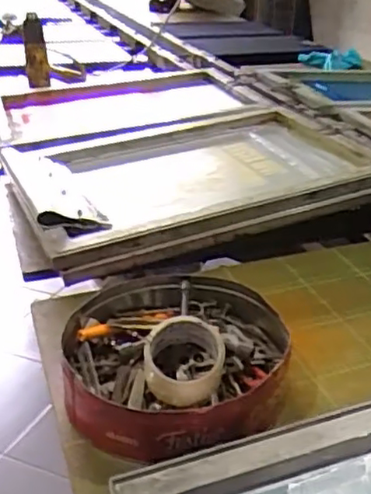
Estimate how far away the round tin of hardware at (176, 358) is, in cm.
74.5
